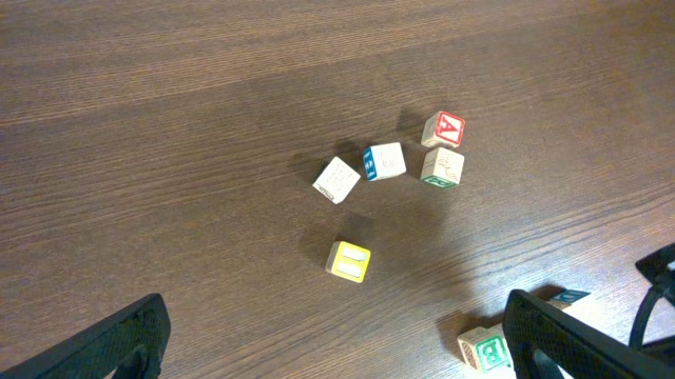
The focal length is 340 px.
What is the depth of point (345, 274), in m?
0.304
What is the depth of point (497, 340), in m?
0.325
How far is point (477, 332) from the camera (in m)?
0.343
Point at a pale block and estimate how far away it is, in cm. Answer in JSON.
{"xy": [339, 178], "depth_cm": 31.7}
